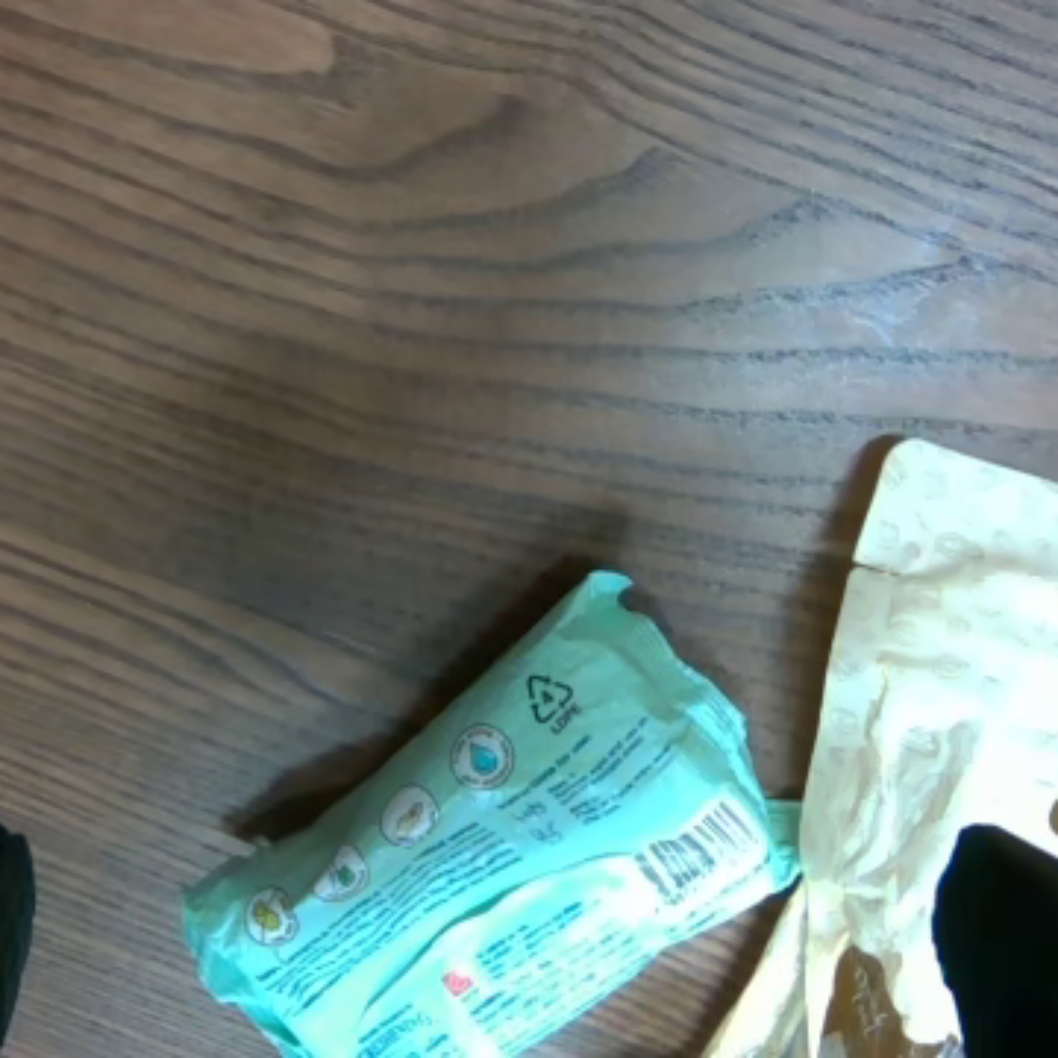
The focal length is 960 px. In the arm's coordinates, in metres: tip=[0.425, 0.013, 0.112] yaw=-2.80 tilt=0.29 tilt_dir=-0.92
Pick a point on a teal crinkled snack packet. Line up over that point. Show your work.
Teal crinkled snack packet: pixel (498, 853)
Where the gripper would land: (514, 590)
Gap right in the image ≈ -0.001 m
Gap up in the image ≈ -0.048 m
Image right, in the arm's axes = (cos(yaw), sin(yaw)) = (cos(-2.80), sin(-2.80)) = (-0.942, -0.335)
Image up, in the arm's axes = (-sin(yaw), cos(yaw)) = (0.335, -0.942)
Move = gap right · image right + gap up · image up = -0.001 · (-0.942, -0.335) + (-0.048) · (0.335, -0.942) = (-0.015, 0.046) m
New position = tip + move = (0.425, 0.013) + (-0.015, 0.046) = (0.410, 0.059) m
Distance to move = √((-0.015)² + 0.046²) = 0.048 m
Lined up before moving (within 0.02 m)? 0.048 ≥ 0.02, so no
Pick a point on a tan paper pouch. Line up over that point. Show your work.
Tan paper pouch: pixel (1056, 736)
Where the gripper would land: (514, 590)
Gap right in the image ≈ 0.100 m
Gap up in the image ≈ -0.015 m
Image right, in the arm's axes = (cos(yaw), sin(yaw)) = (cos(-2.80), sin(-2.80)) = (-0.942, -0.335)
Image up, in the arm's axes = (-sin(yaw), cos(yaw)) = (0.335, -0.942)
Move = gap right · image right + gap up · image up = 0.100 · (-0.942, -0.335) + (-0.015) · (0.335, -0.942) = (-0.099, -0.019) m
New position = tip + move = (0.425, 0.013) + (-0.099, -0.019) = (0.326, -0.006) m
Distance to move = √((-0.099)² + (-0.019)²) = 0.101 m
Lined up before moving (within 0.02 m)? 0.101 ≥ 0.02, so no
